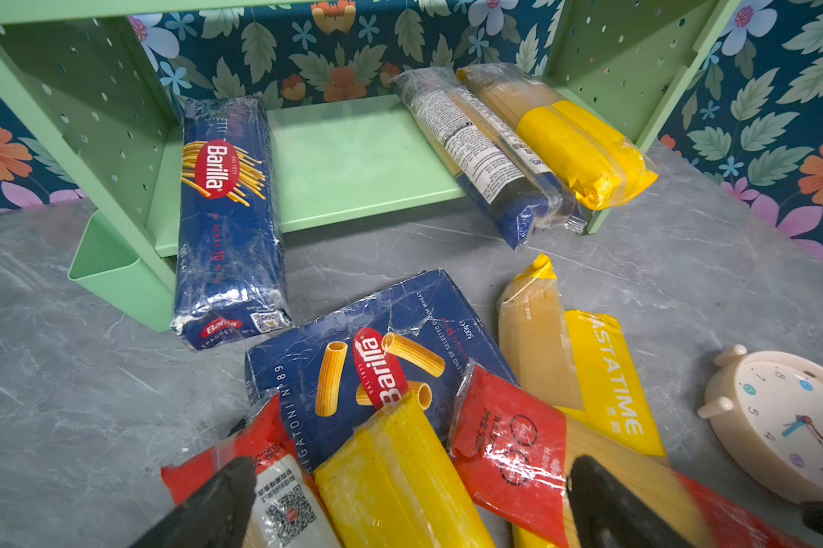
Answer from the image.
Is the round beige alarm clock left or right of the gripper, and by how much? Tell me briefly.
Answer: Something like 13.4 inches right.
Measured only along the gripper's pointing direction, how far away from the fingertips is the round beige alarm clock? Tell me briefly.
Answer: About 5.5 inches along the axis.
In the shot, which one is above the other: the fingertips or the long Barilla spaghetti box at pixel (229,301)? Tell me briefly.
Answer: In the shot, the long Barilla spaghetti box at pixel (229,301) is above the fingertips.
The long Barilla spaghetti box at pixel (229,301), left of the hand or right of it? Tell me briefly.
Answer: My answer: left.
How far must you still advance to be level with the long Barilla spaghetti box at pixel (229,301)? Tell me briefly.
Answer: About 4.3 inches along the axis.
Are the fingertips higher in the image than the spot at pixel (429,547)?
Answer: Yes.
